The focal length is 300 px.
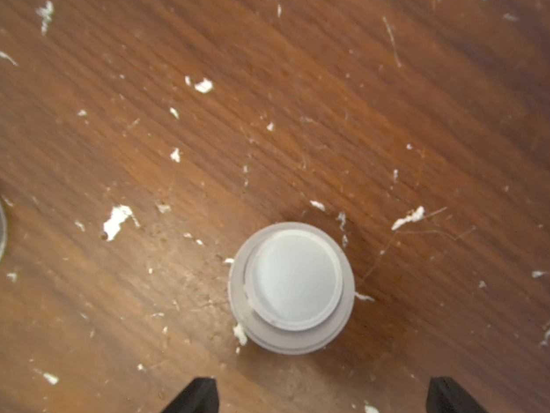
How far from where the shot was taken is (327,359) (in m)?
0.111

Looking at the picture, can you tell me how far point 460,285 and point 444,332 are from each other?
0.018m

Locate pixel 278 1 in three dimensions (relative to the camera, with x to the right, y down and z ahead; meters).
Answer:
(0.002, -0.067, 0.110)

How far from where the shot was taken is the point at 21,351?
128 mm

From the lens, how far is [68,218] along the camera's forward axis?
123mm

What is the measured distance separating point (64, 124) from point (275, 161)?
0.261 ft

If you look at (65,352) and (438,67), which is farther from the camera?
(65,352)

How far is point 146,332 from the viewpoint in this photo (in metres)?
0.121

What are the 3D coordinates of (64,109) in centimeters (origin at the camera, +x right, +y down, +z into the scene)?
(-7.6, -3.3, 12.1)

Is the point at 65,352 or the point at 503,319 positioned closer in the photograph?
the point at 503,319

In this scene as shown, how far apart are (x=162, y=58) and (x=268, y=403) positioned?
12.8 cm

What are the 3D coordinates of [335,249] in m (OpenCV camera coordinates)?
(0.023, 0.015, 0.108)

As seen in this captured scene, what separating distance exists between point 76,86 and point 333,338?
0.426 ft

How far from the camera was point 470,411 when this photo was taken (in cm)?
6.7

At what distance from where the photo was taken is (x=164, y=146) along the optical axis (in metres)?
0.117

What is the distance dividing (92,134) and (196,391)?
0.093m

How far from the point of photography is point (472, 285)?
0.337 feet

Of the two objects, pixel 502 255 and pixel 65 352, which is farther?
pixel 65 352

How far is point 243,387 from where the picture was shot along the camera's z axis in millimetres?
116

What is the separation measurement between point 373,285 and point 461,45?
0.087 m

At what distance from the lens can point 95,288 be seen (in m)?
0.123
